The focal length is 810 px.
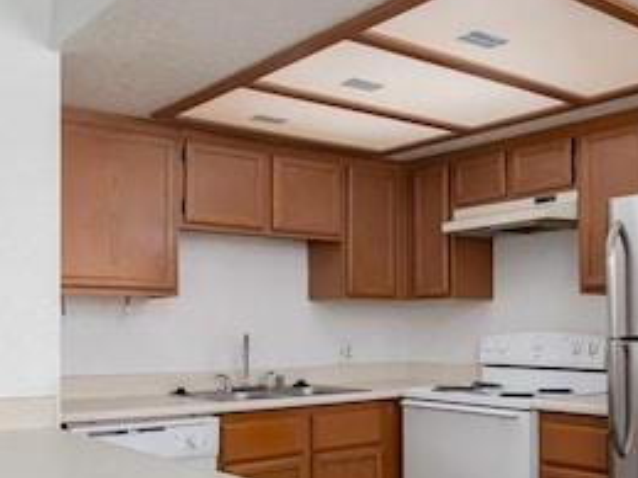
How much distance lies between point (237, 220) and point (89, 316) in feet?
2.62

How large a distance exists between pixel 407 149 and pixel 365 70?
49.3 inches

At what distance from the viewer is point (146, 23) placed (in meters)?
2.50

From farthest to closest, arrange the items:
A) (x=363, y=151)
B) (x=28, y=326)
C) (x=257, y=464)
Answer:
1. (x=363, y=151)
2. (x=257, y=464)
3. (x=28, y=326)

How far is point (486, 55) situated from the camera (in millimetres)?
2677

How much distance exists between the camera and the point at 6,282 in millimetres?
2546

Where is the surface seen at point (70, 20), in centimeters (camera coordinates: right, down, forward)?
(-76, -66, 260)

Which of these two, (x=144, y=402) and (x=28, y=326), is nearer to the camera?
(x=28, y=326)

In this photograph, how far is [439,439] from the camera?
11.8 feet

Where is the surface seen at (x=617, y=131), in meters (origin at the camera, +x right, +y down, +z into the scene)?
(1.27, -0.45, 3.38)

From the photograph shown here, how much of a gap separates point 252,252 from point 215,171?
22.9 inches

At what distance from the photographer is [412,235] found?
442 cm

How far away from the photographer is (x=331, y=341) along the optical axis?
4.46m

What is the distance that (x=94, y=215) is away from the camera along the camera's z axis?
342 centimetres

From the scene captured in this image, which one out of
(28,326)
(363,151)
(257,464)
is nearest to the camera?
(28,326)

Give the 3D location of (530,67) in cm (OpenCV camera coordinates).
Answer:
(74, -59, 280)

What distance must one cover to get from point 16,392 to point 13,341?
16 centimetres

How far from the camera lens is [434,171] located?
4.32m

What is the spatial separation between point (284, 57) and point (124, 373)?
5.73 feet

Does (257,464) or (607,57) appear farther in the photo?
(257,464)

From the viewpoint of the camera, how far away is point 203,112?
3484 mm

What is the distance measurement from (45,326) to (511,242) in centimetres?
255

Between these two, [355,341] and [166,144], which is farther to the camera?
[355,341]
